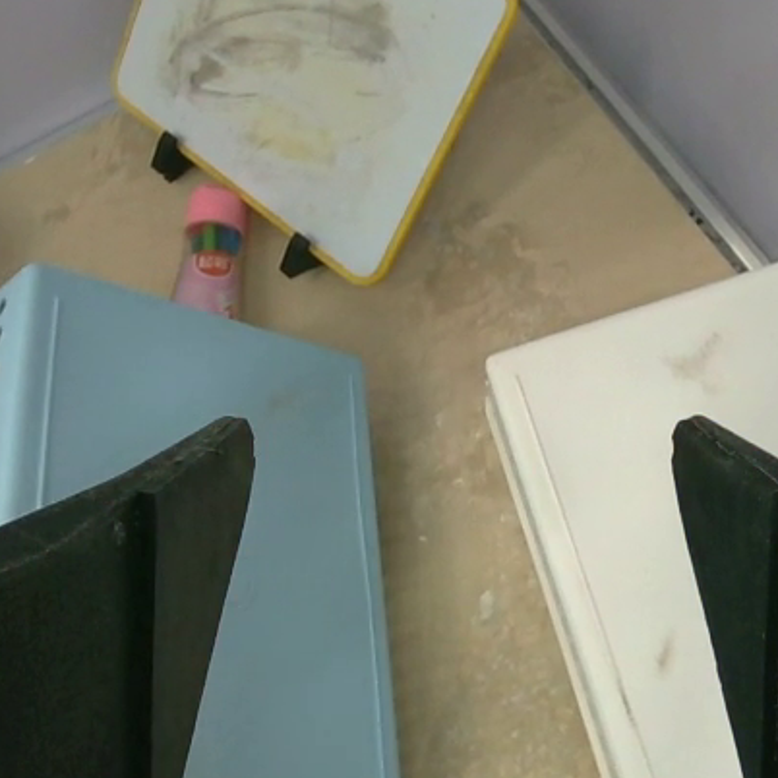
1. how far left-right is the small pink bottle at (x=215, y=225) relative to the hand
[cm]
17 cm left.
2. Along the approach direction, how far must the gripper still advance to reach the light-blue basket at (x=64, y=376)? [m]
Around 0.09 m.
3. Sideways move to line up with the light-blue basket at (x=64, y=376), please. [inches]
6 in left.
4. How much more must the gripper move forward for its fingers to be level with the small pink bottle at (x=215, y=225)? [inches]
Around 13 in.
